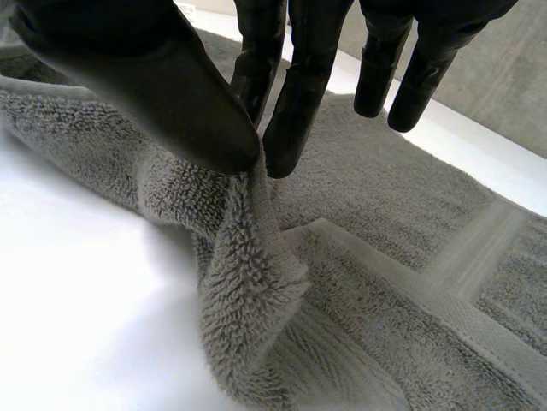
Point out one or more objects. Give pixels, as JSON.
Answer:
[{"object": "towel", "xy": [256, 282]}]

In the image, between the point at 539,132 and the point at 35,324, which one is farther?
the point at 539,132

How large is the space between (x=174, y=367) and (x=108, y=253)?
0.073 metres

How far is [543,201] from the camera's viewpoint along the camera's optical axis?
0.410 metres

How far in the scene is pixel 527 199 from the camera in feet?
1.319

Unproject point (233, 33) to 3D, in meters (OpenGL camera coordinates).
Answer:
(-0.072, 0.332, -0.661)

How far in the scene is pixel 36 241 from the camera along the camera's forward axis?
181mm

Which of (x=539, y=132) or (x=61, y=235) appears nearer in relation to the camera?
(x=61, y=235)

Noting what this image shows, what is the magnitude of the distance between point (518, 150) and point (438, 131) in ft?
0.538

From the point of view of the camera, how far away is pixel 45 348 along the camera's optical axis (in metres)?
0.146

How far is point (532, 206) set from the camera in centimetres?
38.8

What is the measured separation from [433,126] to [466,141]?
54mm

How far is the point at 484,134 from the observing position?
0.584 meters

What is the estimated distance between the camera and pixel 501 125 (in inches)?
23.84

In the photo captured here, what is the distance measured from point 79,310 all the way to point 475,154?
51.8 cm

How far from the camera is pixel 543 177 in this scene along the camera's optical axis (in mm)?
482

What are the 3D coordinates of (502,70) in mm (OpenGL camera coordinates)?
(410, 233, -590)
